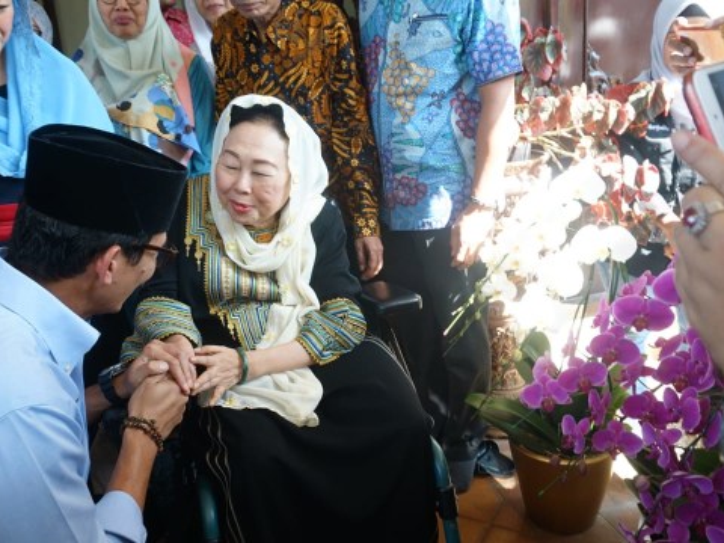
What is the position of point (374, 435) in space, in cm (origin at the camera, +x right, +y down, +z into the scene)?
(3, 37, 150)

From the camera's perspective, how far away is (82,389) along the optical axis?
1.22 m

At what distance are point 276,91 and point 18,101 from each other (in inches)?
26.3

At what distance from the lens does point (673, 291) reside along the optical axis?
2.98ft

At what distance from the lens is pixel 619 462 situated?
6.97 feet

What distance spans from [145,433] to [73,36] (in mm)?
3209

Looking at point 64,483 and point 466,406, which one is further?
point 466,406

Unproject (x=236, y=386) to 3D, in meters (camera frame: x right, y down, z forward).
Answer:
(-0.30, 0.27, 1.55)

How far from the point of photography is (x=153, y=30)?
199cm

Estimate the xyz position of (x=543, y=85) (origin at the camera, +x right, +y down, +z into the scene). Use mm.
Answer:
(669, -688, 2461)

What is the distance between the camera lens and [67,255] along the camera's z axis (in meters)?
1.05

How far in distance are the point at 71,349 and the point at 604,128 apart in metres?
1.36

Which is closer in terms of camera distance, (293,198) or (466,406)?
(293,198)

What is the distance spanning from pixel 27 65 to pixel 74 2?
7.98 ft

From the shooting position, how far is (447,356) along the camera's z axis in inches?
80.0

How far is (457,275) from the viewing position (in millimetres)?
1959

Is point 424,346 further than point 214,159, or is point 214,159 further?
point 424,346

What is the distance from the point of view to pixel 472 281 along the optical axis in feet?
6.58

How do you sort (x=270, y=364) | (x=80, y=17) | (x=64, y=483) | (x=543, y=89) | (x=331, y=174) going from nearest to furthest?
(x=64, y=483) < (x=270, y=364) < (x=331, y=174) < (x=543, y=89) < (x=80, y=17)

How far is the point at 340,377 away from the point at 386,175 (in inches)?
24.6

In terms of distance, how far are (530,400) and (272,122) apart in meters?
0.91

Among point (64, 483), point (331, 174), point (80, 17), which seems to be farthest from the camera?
point (80, 17)

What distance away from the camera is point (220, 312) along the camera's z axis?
1687 millimetres
